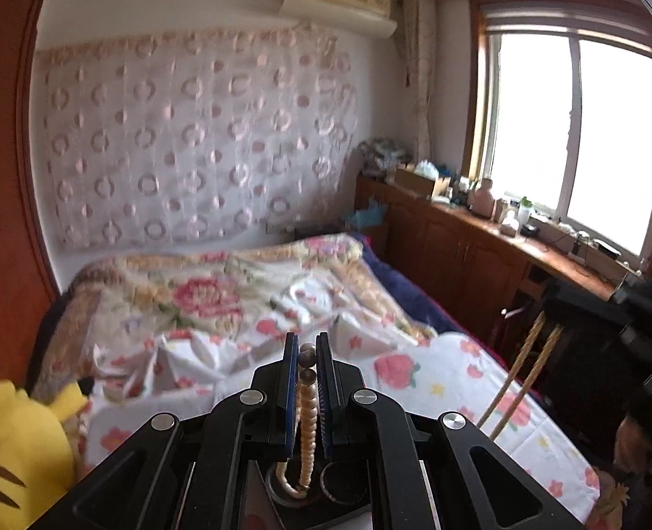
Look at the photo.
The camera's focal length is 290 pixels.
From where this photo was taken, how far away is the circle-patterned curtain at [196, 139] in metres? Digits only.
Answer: 1.60
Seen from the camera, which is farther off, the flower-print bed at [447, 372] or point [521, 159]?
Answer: point [521, 159]
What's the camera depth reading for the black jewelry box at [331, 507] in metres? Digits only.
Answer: 0.23
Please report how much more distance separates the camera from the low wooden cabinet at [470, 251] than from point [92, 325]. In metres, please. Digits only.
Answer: 0.73
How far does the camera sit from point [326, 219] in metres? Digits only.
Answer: 2.28
